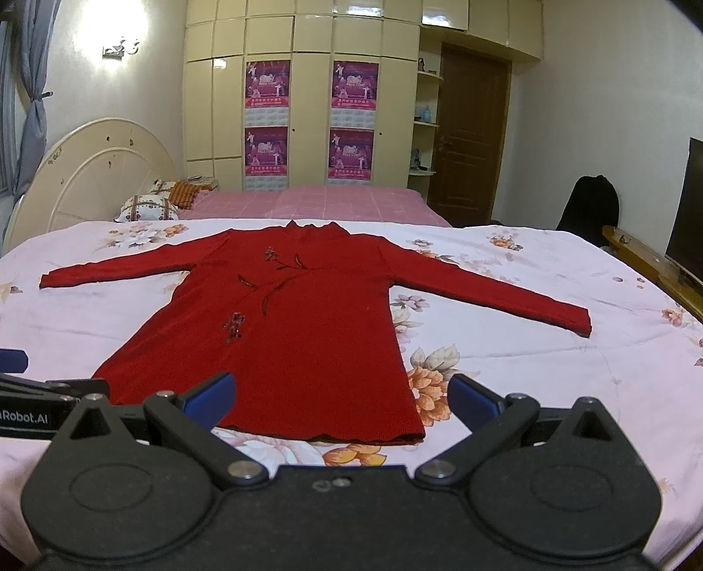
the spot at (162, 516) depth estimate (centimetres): 3.9
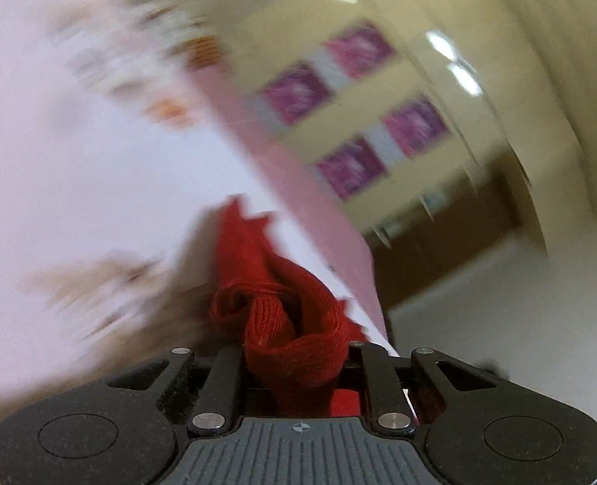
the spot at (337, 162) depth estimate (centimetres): 238.4
